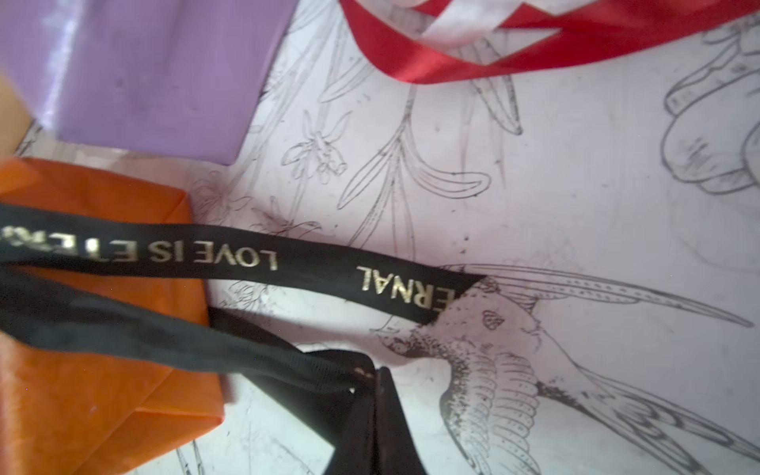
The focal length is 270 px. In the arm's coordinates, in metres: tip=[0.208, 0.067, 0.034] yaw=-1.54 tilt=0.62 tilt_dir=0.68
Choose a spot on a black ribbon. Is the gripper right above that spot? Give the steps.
Black ribbon: at (246, 254)
Spot straight below the gripper: (400, 353)
Offset right in the image ≈ -0.074 m
Offset up in the image ≈ 0.040 m
Image right, in the arm's axes = (cos(yaw), sin(yaw)) = (cos(-1.54), sin(-1.54)) = (0.031, -1.000)
Image up, in the arm's axes = (-sin(yaw), cos(yaw)) = (1.000, 0.031)
Move = offset right × image right + offset up × image up = -0.074 × (0.031, -1.000) + 0.040 × (1.000, 0.031) = (0.038, 0.075) m
Goal = tip + move = (0.208, 0.067) + (0.038, 0.075) = (0.246, 0.142) m
Distance to move = √(0.038² + 0.075²) = 0.084 m
Lined up (within 0.02 m)? 0.084 ≥ 0.02, so no
